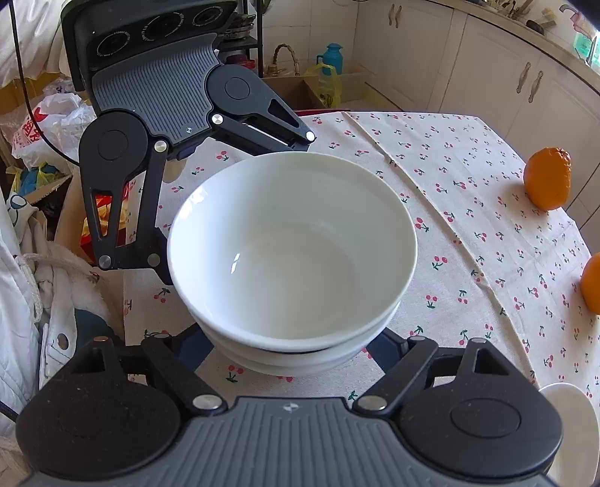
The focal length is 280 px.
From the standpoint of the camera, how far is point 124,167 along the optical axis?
0.125m

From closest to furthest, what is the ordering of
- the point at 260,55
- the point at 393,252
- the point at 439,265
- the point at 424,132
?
1. the point at 393,252
2. the point at 439,265
3. the point at 424,132
4. the point at 260,55

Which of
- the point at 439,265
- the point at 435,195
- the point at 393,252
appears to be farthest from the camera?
the point at 435,195

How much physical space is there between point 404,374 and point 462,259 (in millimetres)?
203

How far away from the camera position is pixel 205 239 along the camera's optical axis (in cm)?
12.8

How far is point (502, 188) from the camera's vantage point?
11.44 inches

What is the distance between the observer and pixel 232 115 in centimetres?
15.7

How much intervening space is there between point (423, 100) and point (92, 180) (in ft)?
4.863

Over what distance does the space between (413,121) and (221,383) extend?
1.363 ft

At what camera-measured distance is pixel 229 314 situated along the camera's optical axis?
0.412 ft

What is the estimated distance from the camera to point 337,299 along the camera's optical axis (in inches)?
5.41

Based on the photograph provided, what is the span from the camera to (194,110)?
144 millimetres

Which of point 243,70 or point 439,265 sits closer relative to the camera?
point 243,70

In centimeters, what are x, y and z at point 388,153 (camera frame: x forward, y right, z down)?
(30.0, 11.5, -12.2)

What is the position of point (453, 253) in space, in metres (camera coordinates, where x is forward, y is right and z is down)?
(0.227, 0.151, -0.004)

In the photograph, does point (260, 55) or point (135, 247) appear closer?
point (135, 247)

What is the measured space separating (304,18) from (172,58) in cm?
172.3

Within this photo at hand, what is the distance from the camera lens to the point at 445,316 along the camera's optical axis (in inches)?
7.60

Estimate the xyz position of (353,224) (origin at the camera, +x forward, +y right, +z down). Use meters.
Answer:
(0.143, 0.033, -0.017)

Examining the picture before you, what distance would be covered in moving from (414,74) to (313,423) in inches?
61.78

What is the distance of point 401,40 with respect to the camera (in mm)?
1060

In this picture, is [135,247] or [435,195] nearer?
[135,247]

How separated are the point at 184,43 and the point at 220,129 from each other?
6.3cm
